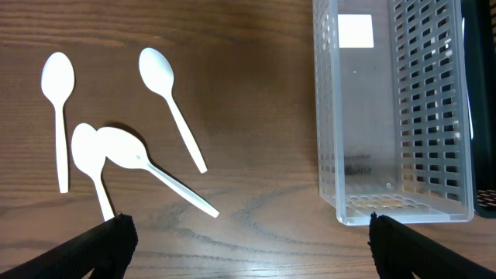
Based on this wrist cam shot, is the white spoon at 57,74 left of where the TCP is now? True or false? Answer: True
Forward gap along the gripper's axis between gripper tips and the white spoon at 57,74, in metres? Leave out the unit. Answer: 0.231
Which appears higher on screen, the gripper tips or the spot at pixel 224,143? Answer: The spot at pixel 224,143
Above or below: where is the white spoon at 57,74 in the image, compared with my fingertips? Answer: Above
